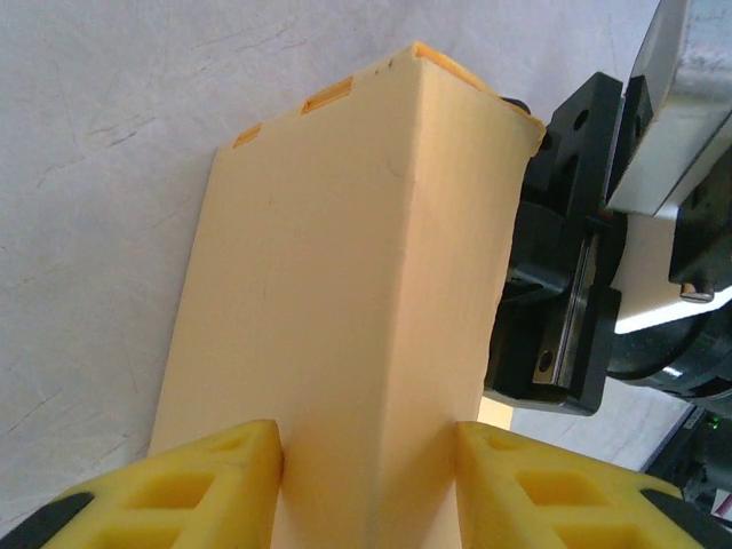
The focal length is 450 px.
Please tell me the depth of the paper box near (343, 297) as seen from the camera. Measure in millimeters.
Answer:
85 millimeters.
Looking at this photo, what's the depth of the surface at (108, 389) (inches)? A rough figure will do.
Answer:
6 inches.
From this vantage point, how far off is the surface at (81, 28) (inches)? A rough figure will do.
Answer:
5 inches.
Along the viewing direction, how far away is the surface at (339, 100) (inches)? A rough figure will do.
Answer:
4 inches.
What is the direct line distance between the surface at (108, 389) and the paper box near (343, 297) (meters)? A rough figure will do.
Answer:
0.10 meters.
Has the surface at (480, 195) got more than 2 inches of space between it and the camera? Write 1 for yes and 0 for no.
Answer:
1
